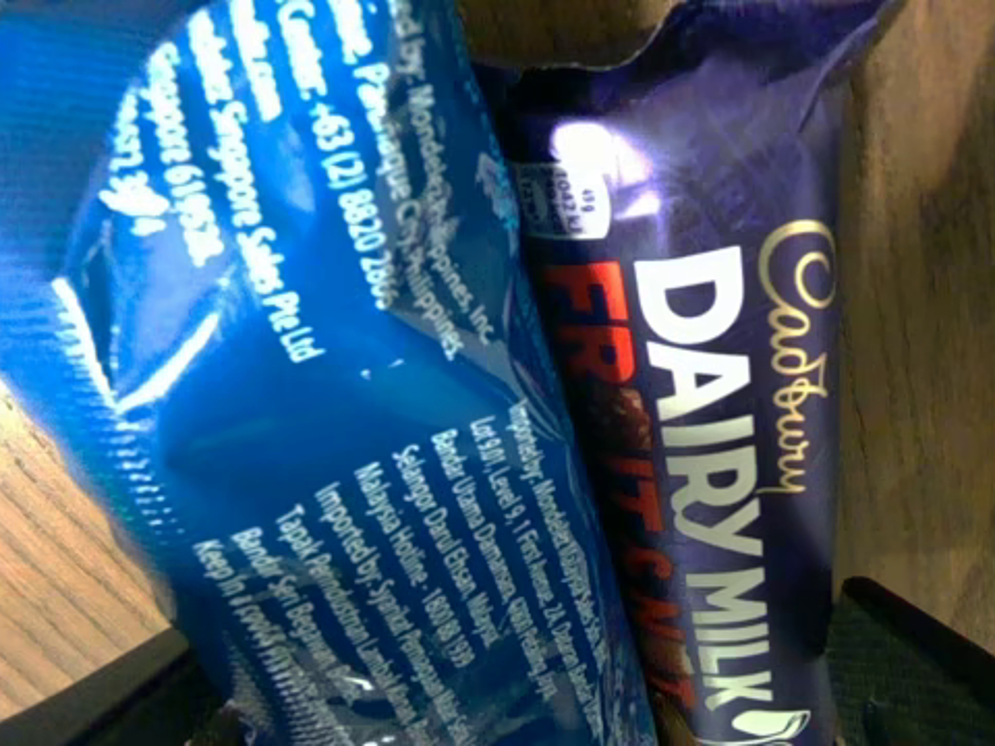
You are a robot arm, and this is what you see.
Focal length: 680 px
Q: If the arm on the image's right takes whichever of the two is further right, which does it take, the dark packet at (670, 148) or the blue packet at (202, 189)?
A: the dark packet
Q: Sweeping your eyes across from the right edge, would the dark packet at (670, 148) be seen after or before the midpoint?
A: before
